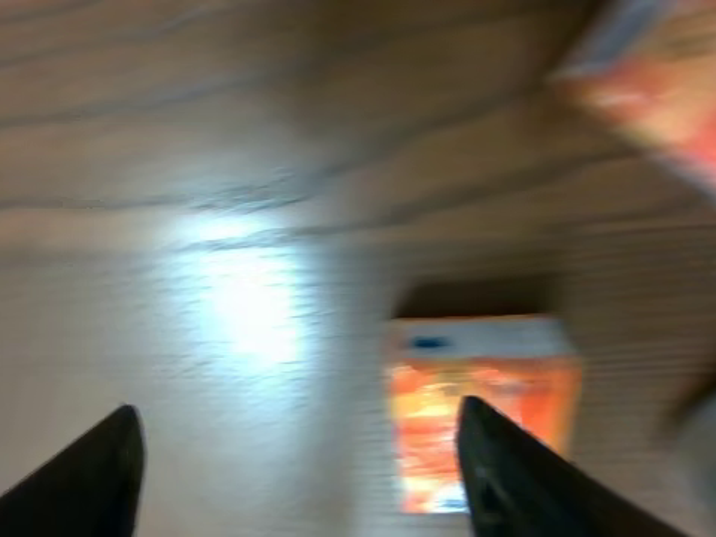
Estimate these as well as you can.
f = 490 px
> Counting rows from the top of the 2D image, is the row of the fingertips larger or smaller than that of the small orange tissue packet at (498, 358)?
Larger.
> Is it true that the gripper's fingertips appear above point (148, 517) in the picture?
Yes.
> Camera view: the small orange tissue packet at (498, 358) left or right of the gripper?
Right.
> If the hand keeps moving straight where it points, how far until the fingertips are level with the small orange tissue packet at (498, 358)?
4.8 centimeters.
